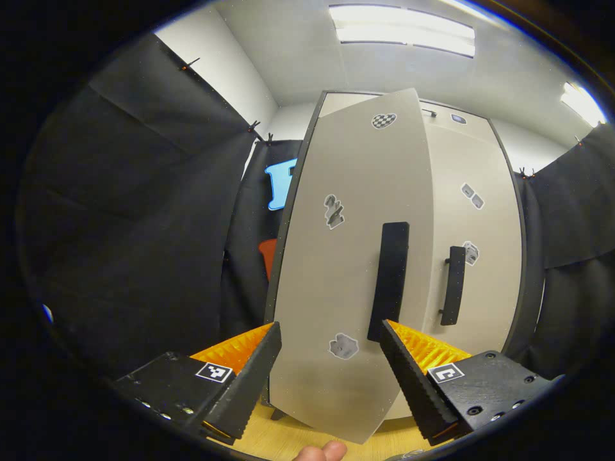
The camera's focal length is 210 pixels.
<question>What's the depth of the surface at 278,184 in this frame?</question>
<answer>118.3 cm</answer>
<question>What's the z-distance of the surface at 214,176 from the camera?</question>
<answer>96.7 cm</answer>
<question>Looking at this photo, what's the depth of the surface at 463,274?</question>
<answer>23.5 cm</answer>
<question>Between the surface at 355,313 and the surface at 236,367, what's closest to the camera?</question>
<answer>the surface at 236,367</answer>
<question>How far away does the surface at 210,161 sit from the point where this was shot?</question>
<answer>90.7 cm</answer>
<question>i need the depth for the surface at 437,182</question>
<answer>32.0 cm</answer>
